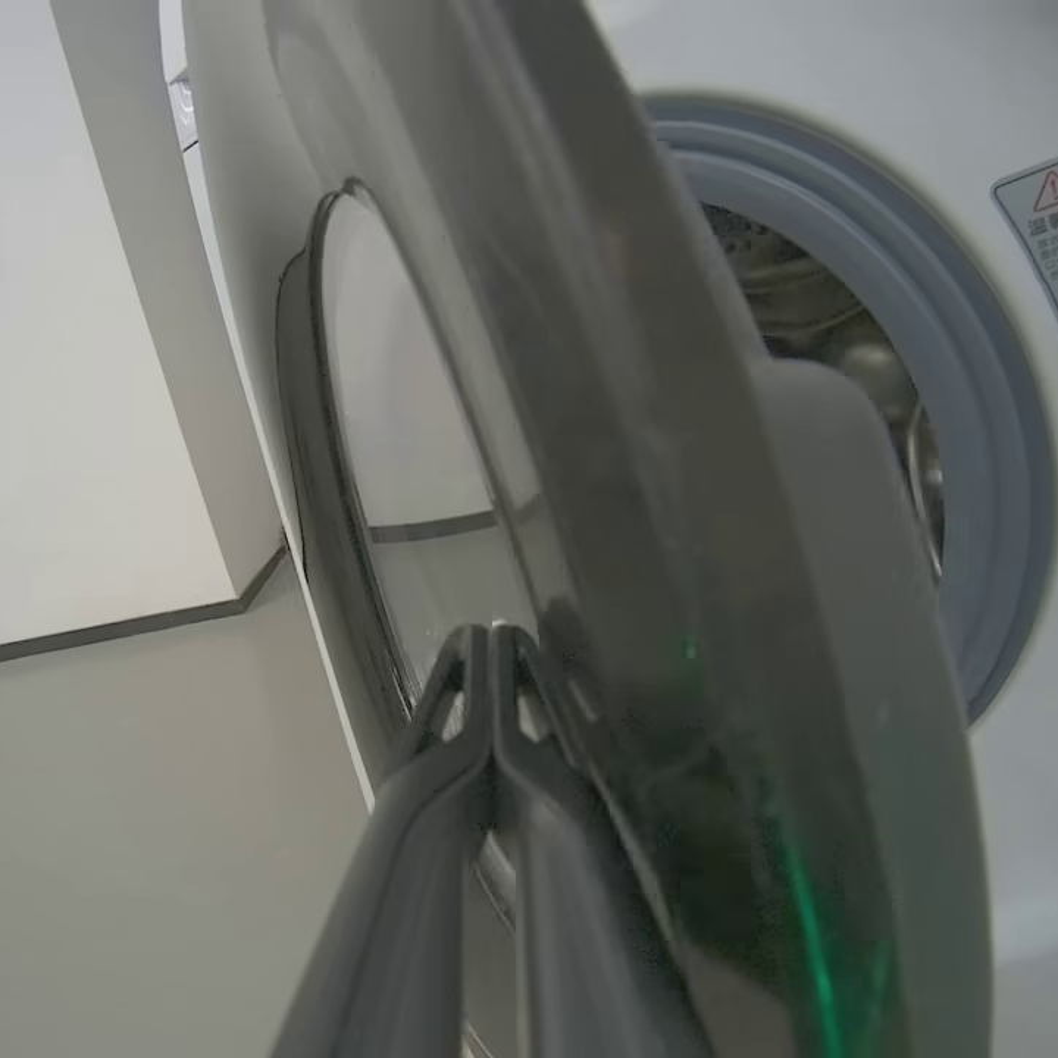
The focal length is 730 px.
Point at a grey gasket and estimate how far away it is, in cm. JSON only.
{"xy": [998, 443], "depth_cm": 21.4}
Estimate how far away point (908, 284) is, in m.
0.213
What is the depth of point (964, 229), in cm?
20.1
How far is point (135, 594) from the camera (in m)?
1.618
